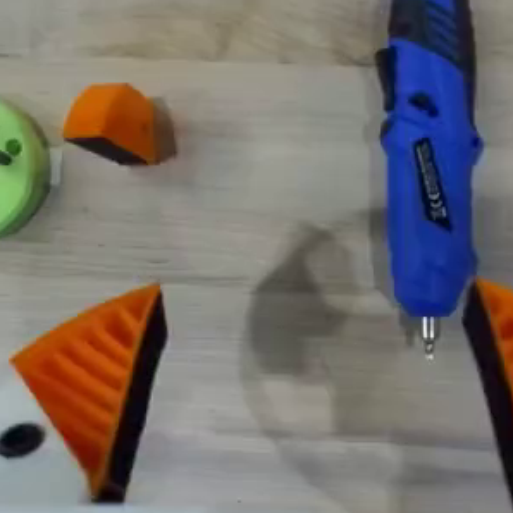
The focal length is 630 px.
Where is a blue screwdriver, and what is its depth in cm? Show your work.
Location: (426, 61)
Edge pixels: (388, 166), (477, 160)
Size in the image = sqrt((477 - 388)**2 + (166 - 160)**2) = 89 px
Physical size ~ 4.9 cm
Depth = focal length * physical size / size in the image = 630 * 4.9 / 89 = 34.7 cm
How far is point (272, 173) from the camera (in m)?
0.382
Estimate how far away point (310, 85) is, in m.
0.380
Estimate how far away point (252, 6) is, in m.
0.381
